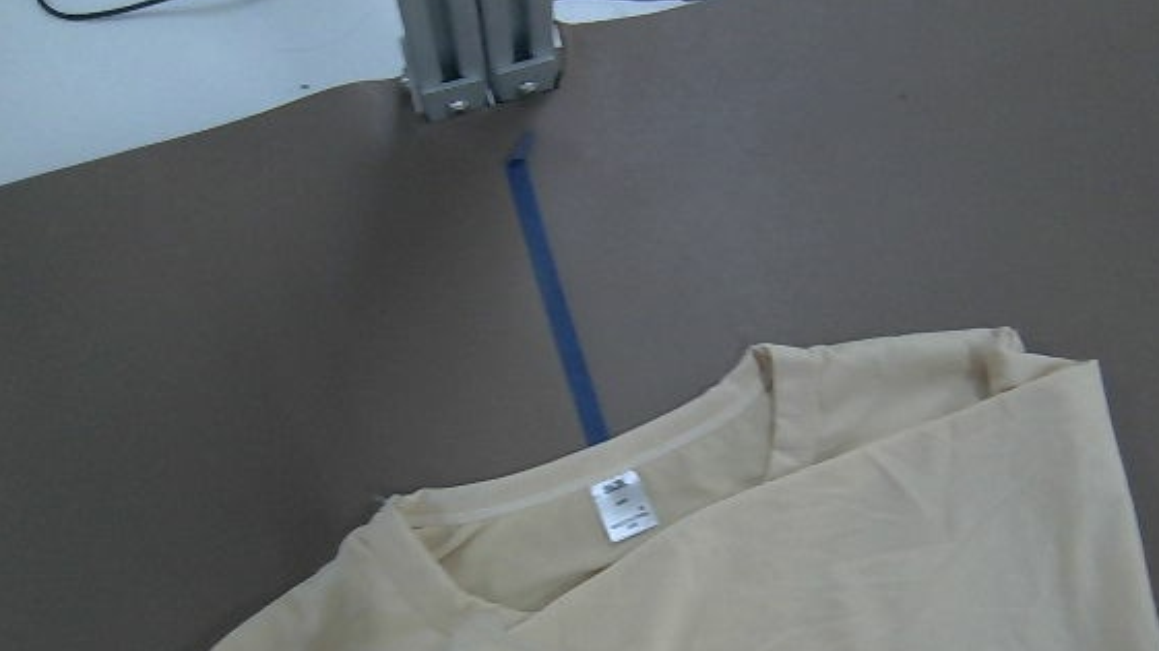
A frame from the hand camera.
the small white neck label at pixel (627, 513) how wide The span of the small white neck label at pixel (627, 513) from edge to edge is 21mm.
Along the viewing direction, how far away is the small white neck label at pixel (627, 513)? The small white neck label at pixel (627, 513) lies at roughly 398mm from the camera.
